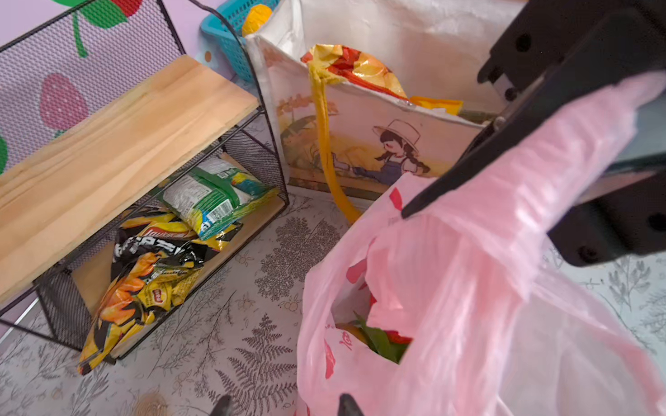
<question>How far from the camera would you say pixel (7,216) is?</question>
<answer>~24.3 cm</answer>
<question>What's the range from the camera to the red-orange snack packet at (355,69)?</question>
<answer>~34.6 cm</answer>
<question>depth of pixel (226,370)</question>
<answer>~32.1 cm</answer>
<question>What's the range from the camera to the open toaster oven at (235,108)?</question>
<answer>I'd need a view that shows the open toaster oven, and this one doesn't.</answer>
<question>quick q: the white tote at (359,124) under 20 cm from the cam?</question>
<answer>no</answer>
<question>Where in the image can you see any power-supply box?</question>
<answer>The camera can't see the power-supply box from here.</answer>
